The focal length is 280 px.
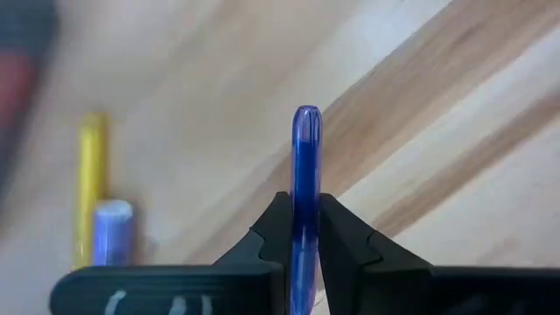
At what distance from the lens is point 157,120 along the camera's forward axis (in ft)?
0.467

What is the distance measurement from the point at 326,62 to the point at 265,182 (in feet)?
0.227

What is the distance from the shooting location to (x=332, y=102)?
14.4cm

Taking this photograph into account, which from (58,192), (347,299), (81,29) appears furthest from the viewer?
(58,192)

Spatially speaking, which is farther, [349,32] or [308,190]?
[349,32]

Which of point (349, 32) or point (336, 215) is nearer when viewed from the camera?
point (336, 215)

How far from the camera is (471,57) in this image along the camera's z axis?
0.464ft

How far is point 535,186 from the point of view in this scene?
163 millimetres

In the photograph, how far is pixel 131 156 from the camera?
5.78 inches

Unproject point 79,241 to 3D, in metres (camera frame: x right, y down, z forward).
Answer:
(-0.115, 0.046, 0.159)

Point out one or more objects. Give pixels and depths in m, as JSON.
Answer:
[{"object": "blue marker", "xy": [306, 157], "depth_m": 0.099}]

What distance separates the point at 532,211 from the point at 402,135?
98mm

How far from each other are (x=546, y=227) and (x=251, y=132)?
0.187 meters

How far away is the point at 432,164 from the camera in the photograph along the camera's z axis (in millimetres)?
156

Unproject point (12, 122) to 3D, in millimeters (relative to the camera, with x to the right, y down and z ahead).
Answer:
(-134, -19, 139)

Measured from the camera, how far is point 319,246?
0.313 ft

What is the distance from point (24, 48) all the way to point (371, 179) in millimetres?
181

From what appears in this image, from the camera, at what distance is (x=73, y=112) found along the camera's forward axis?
13.9 centimetres
